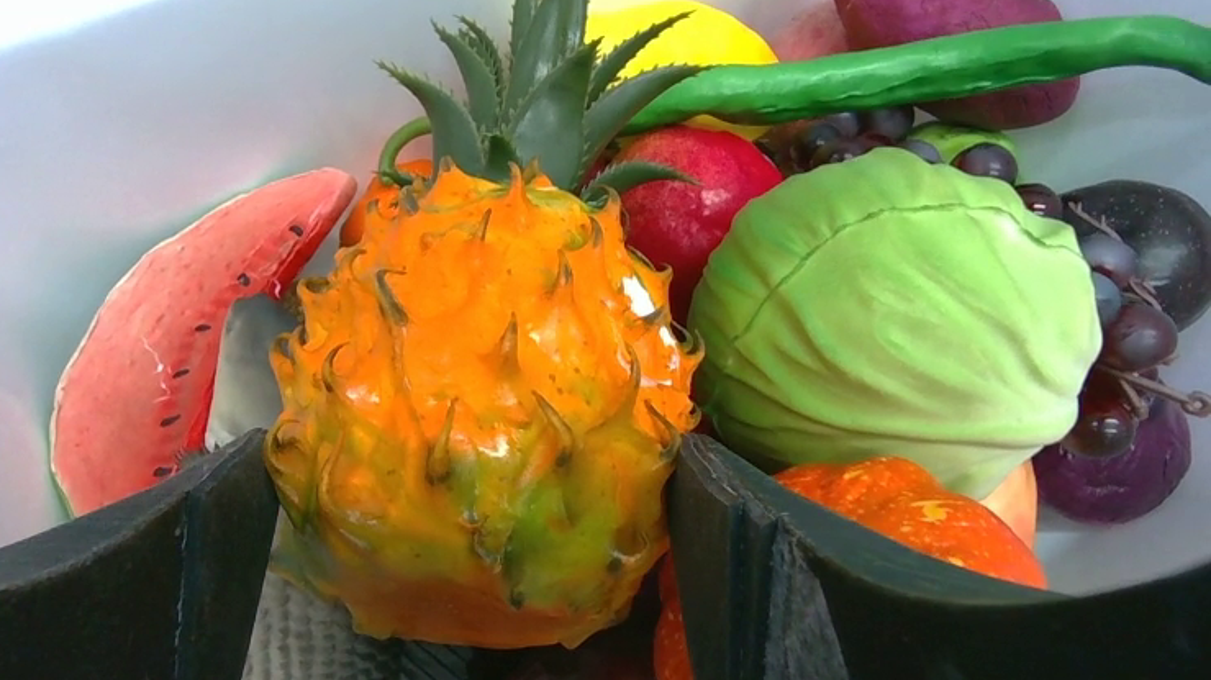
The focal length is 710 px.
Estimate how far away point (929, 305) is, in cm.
15.4
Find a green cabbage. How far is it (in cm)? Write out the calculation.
Pixel: (895, 321)
Edges: (878, 454), (918, 157)
Span in the image = sqrt((918 - 878)^2 + (454 - 157)^2) = 300 px
True span ≈ 7.1 cm
Depth = focal length * true span / span in the image = 710 * 7.1 / 300 = 16.8 cm
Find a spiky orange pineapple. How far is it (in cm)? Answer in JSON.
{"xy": [484, 362], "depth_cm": 12.3}
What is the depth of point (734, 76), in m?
0.235
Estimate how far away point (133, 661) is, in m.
0.086
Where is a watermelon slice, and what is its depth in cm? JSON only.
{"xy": [131, 398], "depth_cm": 21.9}
